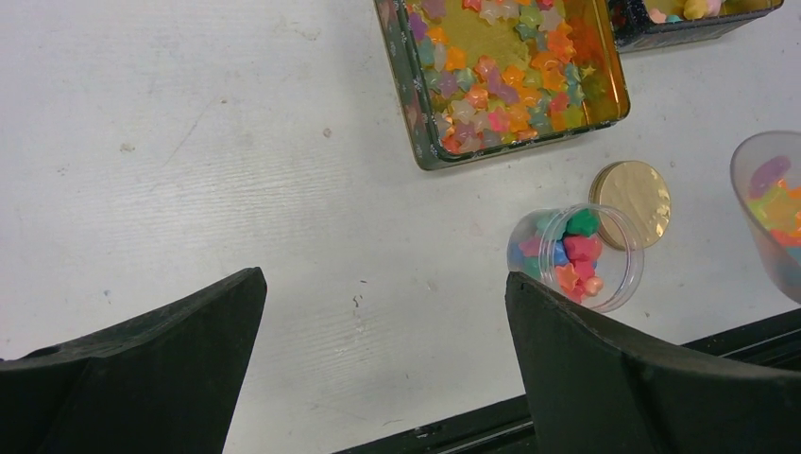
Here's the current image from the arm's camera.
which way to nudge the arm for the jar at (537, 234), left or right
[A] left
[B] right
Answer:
B
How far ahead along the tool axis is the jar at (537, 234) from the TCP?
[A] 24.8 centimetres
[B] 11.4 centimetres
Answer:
B
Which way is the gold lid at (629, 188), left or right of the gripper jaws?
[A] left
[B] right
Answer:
B
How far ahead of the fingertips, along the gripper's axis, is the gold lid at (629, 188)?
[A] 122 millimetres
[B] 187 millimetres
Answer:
B
